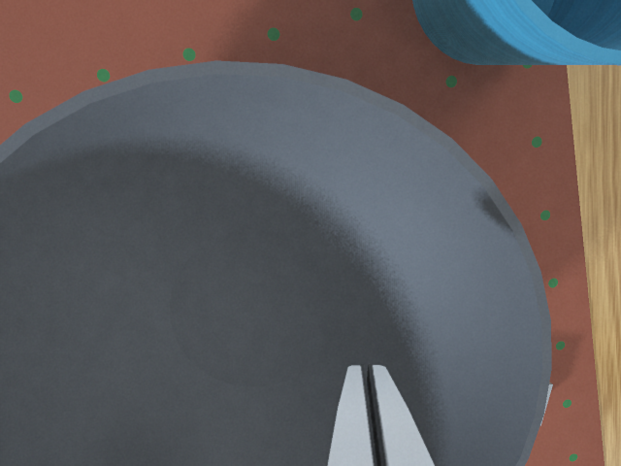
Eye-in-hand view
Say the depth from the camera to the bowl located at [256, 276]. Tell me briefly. The bowl located at [256, 276] sits about 181mm away.
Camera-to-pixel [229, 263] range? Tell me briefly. Around 178mm.
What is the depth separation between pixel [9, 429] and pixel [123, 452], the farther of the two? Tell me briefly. Pixel [123, 452] is 28mm farther back.
